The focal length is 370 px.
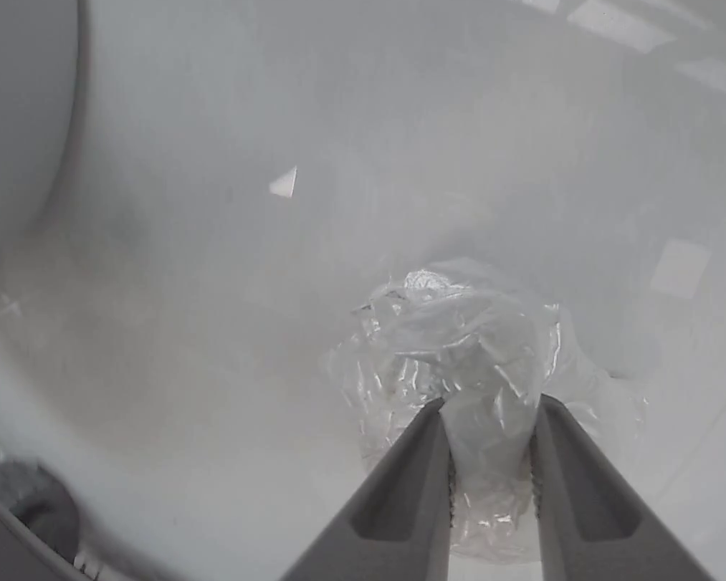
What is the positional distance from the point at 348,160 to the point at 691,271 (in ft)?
0.516

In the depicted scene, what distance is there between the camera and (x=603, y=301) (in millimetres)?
137

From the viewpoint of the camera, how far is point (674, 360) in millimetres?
144

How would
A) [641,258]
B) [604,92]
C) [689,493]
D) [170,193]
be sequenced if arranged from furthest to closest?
[689,493]
[170,193]
[641,258]
[604,92]

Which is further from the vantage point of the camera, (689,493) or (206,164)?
(689,493)

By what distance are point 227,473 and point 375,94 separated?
0.742 feet

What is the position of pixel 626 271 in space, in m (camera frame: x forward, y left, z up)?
(0.130, -0.108, 0.004)

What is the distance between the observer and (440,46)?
11.0 cm

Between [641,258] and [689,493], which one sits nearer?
[641,258]

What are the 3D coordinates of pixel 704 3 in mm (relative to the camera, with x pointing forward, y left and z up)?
(74, -127, 110)

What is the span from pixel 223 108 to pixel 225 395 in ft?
0.444

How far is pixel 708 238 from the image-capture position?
0.378 feet

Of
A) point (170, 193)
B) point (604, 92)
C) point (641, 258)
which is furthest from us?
point (170, 193)

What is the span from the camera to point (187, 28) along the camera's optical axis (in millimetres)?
126

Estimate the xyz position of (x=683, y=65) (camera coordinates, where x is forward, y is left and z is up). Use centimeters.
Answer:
(8.8, -11.9, 8.4)

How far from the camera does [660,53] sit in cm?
8.9

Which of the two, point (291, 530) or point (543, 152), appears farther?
point (291, 530)

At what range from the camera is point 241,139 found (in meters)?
0.140

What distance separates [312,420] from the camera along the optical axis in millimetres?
192

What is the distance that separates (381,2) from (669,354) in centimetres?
20.3

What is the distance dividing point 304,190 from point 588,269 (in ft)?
0.389

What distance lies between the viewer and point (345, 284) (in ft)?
0.508

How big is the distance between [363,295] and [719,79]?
6.91 inches
